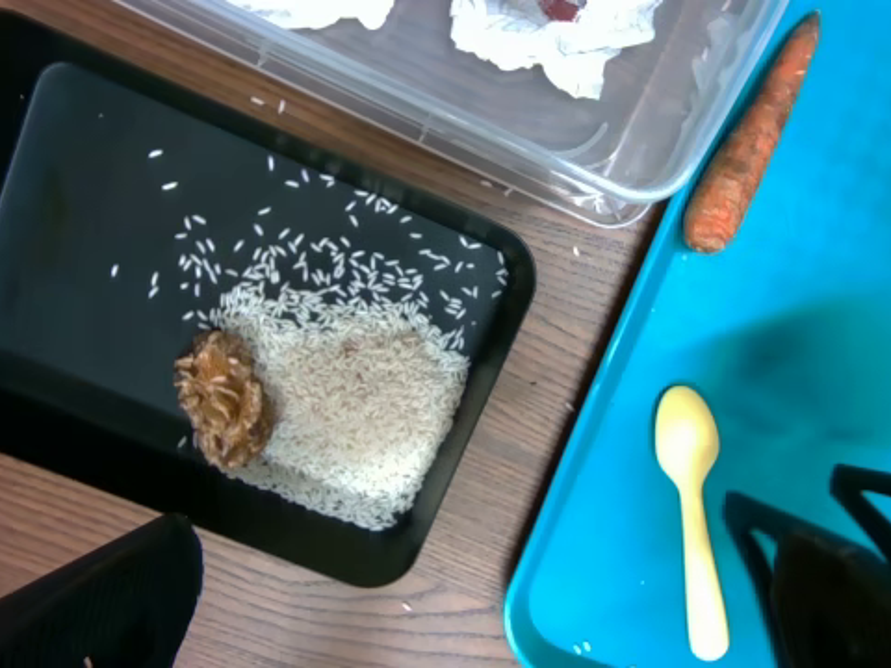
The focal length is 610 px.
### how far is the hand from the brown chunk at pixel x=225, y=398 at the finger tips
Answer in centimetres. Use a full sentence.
From the end effector fingertips to the brown chunk at pixel x=225, y=398 it is 23.6 cm.

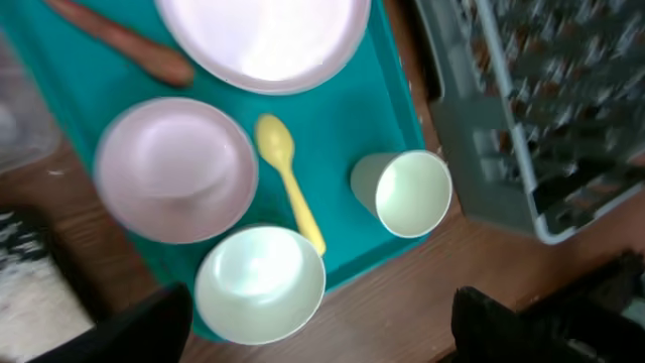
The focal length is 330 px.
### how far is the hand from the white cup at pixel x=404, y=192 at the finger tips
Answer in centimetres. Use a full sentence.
From the end effector fingertips to the white cup at pixel x=404, y=192 it is 23.4 cm.

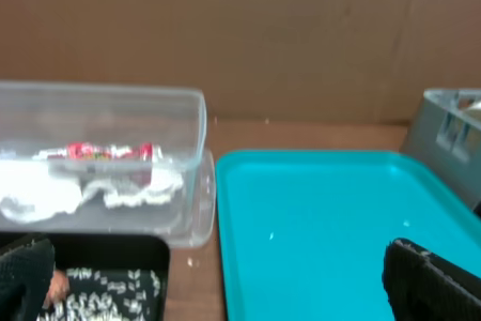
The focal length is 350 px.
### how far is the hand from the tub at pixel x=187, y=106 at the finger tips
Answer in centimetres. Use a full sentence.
From the end effector fingertips to the tub at pixel x=187, y=106 it is 37.6 cm.

